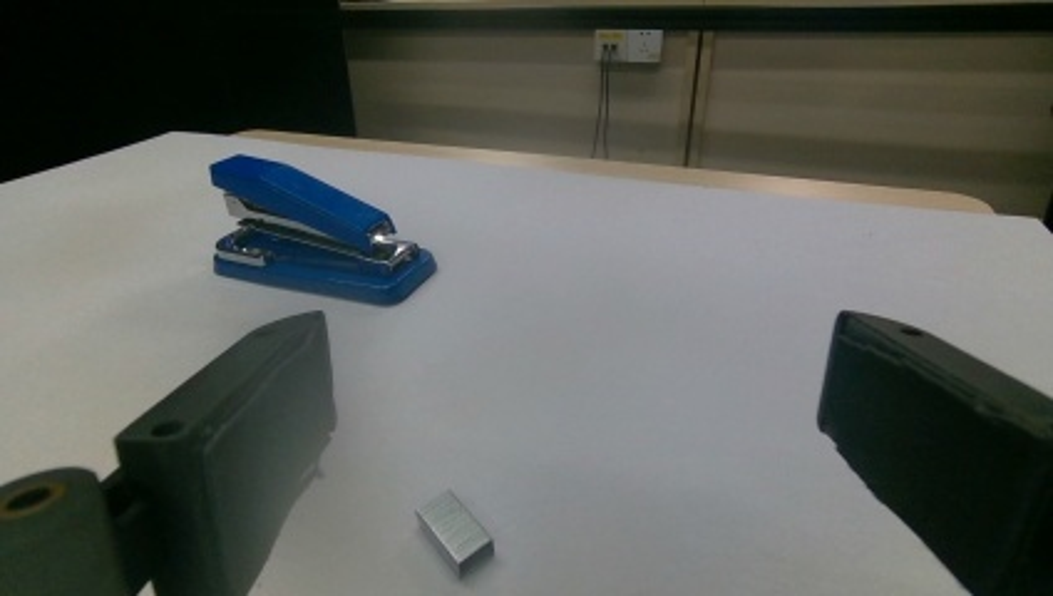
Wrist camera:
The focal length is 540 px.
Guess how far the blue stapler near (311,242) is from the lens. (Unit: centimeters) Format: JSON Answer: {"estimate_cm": 30.2}
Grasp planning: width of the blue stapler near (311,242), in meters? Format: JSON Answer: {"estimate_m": 0.059}
